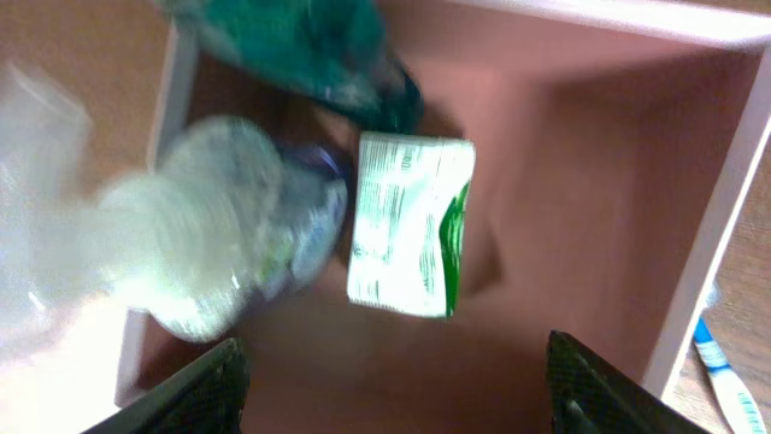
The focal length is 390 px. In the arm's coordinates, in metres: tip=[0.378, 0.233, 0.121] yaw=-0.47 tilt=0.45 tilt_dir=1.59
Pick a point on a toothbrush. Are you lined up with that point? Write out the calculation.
Toothbrush: at (731, 392)
Spot straight below the gripper: (429, 279)
Offset right in the image ~ 0.139 m
Offset up in the image ~ -0.049 m
Image right, in the arm's axes = (cos(yaw), sin(yaw)) = (cos(-0.47), sin(-0.47)) = (0.892, -0.453)
Image up, in the arm's axes = (-sin(yaw), cos(yaw)) = (0.453, 0.892)
Move = offset right * image right + offset up * image up = 0.139 * (0.892, -0.453) + (-0.049) * (0.453, 0.892) = (0.102, -0.107) m
New position = tip + move = (0.378, 0.233) + (0.102, -0.107) = (0.480, 0.126) m
Distance to move = sqrt(0.102**2 + (-0.107)**2) = 0.148 m
Lined up (within 0.02 m)? 0.148 >= 0.02, so no
